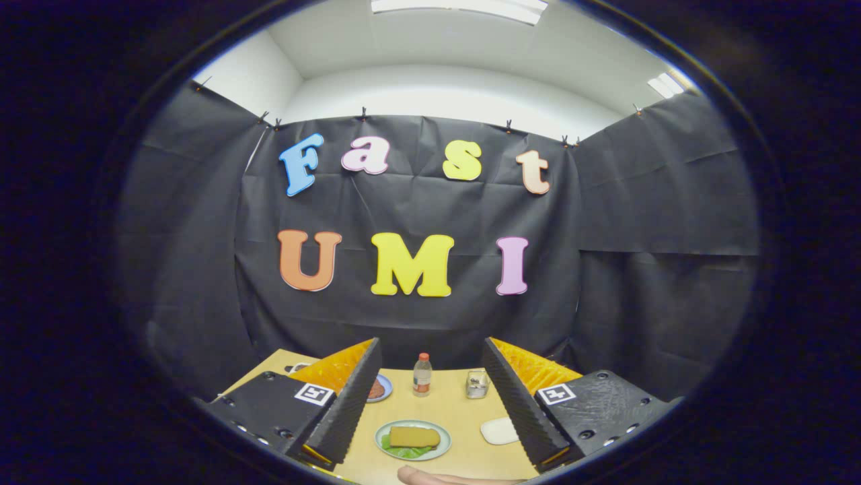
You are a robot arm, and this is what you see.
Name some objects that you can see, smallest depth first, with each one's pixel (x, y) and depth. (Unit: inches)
- plastic bottle: [422, 369], 22.8 in
- orange foam letter: [291, 240], 33.6 in
- blue foam letter: [303, 154], 35.2 in
- purple foam letter: [368, 154], 36.3 in
- yellow foam letter: [430, 263], 37.2 in
- purple foam letter: [512, 248], 38.1 in
- yellow foam letter: [461, 162], 38.2 in
- orange foam letter: [531, 162], 39.8 in

